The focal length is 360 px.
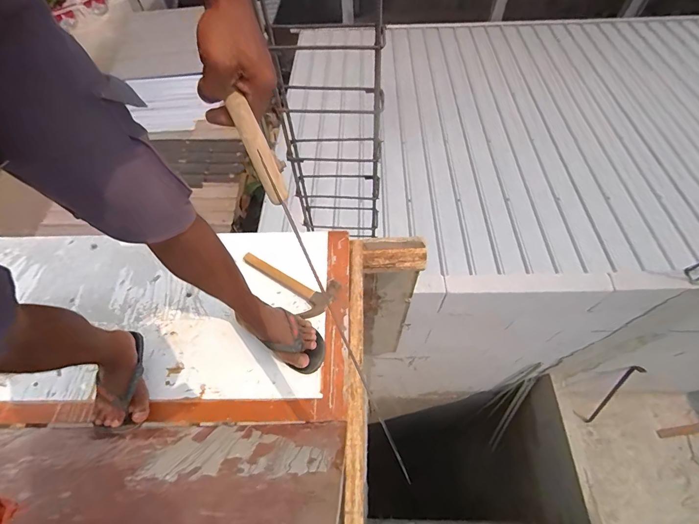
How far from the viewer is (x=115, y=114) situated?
422mm

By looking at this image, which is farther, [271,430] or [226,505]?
[271,430]

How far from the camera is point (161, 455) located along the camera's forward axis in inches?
23.72

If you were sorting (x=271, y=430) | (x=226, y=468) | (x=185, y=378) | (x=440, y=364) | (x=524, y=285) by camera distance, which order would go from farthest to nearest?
1. (x=440, y=364)
2. (x=524, y=285)
3. (x=185, y=378)
4. (x=271, y=430)
5. (x=226, y=468)

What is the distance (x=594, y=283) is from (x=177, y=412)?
1.326 meters

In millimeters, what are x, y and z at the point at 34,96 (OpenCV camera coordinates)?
(-308, -162, 352)

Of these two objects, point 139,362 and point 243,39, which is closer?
point 243,39

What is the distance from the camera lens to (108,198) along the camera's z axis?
434 mm

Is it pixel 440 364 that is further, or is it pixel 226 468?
pixel 440 364

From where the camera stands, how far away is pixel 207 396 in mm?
761

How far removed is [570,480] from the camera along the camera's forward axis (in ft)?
6.721

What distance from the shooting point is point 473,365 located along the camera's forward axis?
2.181 meters

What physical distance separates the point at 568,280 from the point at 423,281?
0.492 metres

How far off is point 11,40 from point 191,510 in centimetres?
53.1

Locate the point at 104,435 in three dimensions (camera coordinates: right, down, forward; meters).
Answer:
(-0.472, 0.335, 0.694)

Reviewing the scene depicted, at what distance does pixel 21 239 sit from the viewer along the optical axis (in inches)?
38.28

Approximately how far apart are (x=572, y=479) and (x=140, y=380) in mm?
2338

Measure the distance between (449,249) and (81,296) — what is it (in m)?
1.080

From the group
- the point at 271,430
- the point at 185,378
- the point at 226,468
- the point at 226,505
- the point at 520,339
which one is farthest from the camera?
the point at 520,339

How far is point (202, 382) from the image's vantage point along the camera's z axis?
777 mm

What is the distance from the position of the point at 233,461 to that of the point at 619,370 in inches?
96.39

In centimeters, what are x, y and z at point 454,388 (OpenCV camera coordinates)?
(73.9, 89.8, 254.7)

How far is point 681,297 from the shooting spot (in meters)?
1.423
